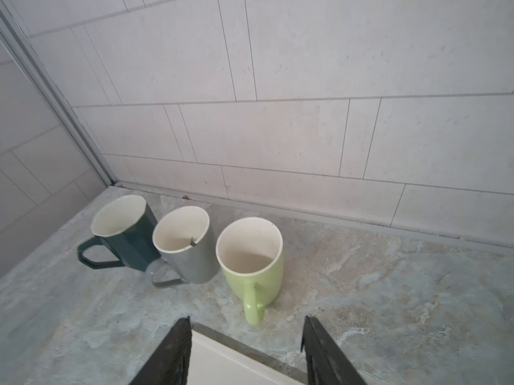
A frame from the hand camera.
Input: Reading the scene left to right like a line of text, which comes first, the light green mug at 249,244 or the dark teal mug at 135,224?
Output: The dark teal mug
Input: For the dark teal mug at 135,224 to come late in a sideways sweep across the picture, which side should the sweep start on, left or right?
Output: Right
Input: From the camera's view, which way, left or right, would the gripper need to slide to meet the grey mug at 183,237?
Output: Left
